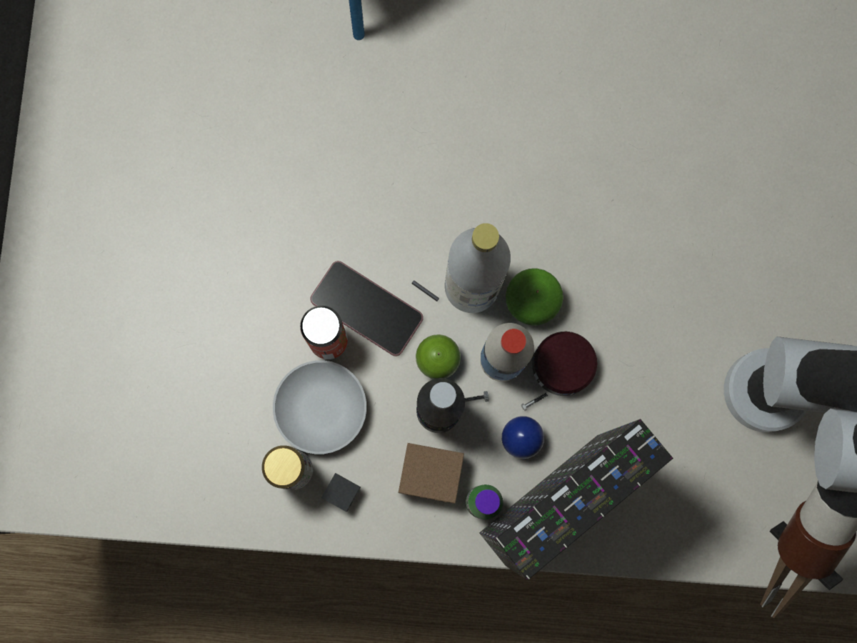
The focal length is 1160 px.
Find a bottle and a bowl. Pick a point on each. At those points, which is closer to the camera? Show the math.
Bottle: pixel (440, 405), depth ≈ 134.6 cm
Bowl: pixel (319, 406), depth ≈ 157.0 cm
Compare the depths: 134.6 < 157.0
Closer: bottle
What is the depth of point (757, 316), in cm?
160.3
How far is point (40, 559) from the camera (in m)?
2.278
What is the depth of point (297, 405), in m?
1.570
